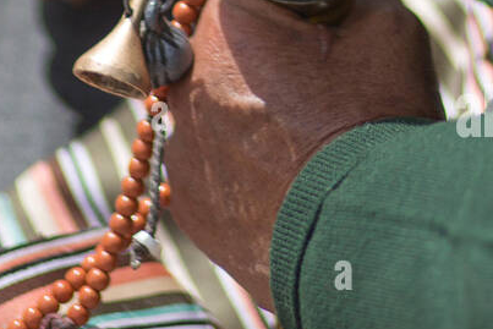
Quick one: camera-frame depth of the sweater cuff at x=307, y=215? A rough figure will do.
71 cm or so.
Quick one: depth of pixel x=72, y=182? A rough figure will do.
85 cm or so.
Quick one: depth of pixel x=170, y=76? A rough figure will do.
76 cm or so.
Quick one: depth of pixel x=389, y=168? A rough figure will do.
70 cm or so.
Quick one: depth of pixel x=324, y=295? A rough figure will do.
69 cm or so.
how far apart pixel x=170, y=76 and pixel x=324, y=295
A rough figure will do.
The distance is about 10 cm.
